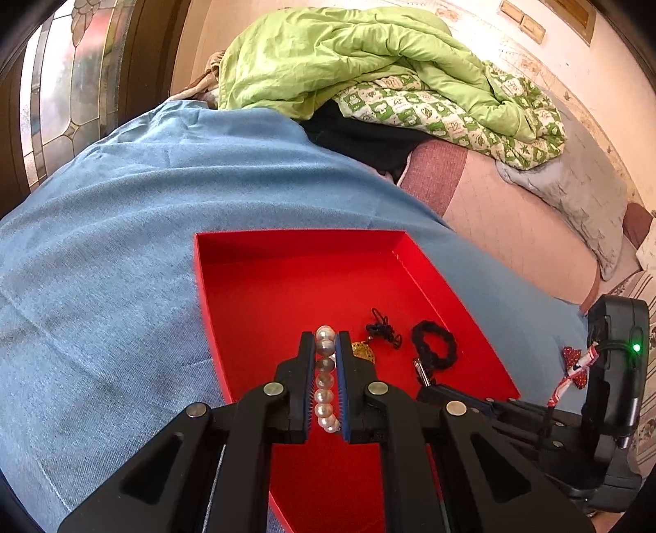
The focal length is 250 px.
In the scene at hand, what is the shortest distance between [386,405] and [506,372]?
209 mm

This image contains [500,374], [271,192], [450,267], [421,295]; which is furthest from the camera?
[450,267]

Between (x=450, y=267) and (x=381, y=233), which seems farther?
(x=450, y=267)

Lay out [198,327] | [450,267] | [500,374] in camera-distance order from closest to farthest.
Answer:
[198,327]
[500,374]
[450,267]

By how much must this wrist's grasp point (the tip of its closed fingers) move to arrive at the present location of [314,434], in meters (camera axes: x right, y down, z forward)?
(-0.007, 0.067, 0.007)

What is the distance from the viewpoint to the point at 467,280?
346mm

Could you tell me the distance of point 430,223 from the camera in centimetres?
43.7

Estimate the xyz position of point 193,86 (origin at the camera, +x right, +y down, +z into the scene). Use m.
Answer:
(-0.314, -0.444, 0.410)

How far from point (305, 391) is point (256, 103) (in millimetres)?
496

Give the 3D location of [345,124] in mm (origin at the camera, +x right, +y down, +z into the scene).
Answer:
(41, -310, 455)

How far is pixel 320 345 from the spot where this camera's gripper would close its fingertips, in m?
0.014

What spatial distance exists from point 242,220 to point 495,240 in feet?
1.752

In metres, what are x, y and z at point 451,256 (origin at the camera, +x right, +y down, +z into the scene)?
(0.208, -0.030, 0.381)

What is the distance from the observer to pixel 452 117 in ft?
1.270

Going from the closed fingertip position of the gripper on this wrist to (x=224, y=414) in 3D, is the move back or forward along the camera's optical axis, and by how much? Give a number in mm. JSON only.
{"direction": "back", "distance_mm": 62}

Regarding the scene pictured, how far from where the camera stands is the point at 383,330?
0.210 m

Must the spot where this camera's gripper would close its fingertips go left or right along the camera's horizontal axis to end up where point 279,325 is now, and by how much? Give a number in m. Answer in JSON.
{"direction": "left", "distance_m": 0.035}

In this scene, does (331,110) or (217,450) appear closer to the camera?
(217,450)

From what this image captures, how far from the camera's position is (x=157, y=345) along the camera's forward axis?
137mm

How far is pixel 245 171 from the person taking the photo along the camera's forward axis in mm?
289

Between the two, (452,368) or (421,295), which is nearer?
(452,368)

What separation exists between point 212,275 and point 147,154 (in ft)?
0.786

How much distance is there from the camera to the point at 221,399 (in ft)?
0.439

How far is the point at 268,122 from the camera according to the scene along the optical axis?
1.294 ft

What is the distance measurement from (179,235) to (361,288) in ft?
0.589

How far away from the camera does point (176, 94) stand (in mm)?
395

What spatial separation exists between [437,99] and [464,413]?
570 mm
